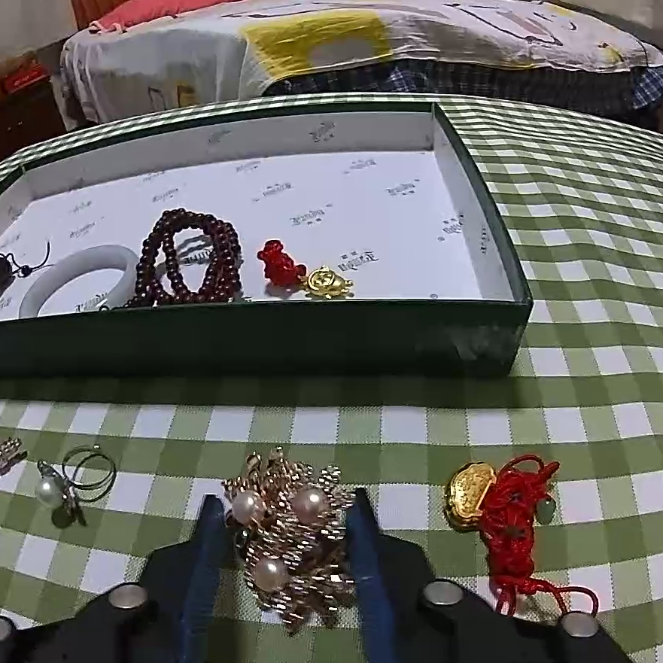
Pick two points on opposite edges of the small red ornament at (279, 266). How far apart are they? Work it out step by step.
Physical span: about 2.2 cm
Endpoints: (262, 249), (299, 285)
Span in pixels = sqrt((299 - 262)^2 + (285 - 249)^2) = 52 px
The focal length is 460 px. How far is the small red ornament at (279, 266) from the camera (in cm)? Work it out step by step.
Depth = focal length * physical span / span in pixels = 460 * 2.2 / 52 = 19.5 cm
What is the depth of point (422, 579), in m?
0.084
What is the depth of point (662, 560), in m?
0.098
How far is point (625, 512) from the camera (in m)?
0.112
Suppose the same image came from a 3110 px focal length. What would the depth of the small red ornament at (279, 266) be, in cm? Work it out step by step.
Depth = focal length * physical span / span in pixels = 3110 * 2.2 / 52 = 131.6 cm
